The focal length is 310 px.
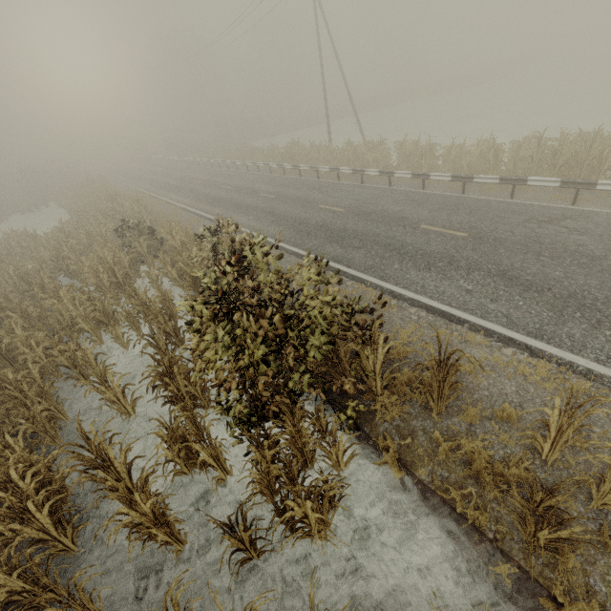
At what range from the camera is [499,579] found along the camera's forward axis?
403 centimetres

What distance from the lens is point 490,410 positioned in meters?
5.54

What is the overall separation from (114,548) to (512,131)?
3211 centimetres

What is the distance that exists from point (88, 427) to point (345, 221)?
11206 mm

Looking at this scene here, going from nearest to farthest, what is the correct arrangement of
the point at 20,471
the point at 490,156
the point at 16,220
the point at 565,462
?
1. the point at 565,462
2. the point at 20,471
3. the point at 490,156
4. the point at 16,220

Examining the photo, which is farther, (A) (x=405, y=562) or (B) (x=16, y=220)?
(B) (x=16, y=220)

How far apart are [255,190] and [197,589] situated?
65.9ft

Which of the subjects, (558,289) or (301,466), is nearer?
(301,466)

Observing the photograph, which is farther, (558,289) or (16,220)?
(16,220)

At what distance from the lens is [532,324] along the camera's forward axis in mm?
6723

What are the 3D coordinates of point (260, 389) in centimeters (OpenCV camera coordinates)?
(-77, 144, 521)

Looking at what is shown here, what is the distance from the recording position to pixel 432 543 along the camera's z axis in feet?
14.8

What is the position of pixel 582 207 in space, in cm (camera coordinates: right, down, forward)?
(949, -335, 1045)

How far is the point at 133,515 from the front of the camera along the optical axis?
4.54 meters

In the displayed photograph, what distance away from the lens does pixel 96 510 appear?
581 centimetres

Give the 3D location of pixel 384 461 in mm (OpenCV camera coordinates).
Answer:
(1358, 2690, 5266)

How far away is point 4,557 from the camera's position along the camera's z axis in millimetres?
4215

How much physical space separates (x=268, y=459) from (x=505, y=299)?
658 centimetres

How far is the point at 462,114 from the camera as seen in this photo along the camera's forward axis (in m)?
33.2

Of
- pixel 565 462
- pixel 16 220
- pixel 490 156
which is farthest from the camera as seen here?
pixel 16 220
